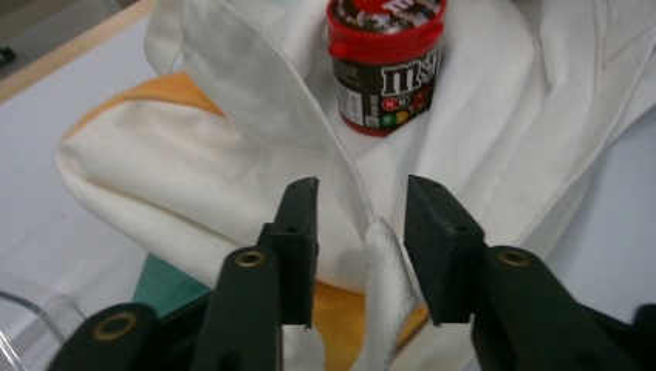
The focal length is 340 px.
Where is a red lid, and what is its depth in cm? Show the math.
Pixel: (384, 31)
Endpoints: (328, 32), (441, 32)
Span in pixels = 441 - 328 = 113 px
Actual span ≈ 5.8 cm
Distance = focal length * actual span / span in pixels = 340 * 5.8 / 113 = 17.5 cm
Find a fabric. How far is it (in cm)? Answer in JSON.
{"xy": [543, 79], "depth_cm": 19.9}
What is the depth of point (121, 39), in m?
0.347
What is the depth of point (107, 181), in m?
0.141
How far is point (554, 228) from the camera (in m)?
0.162
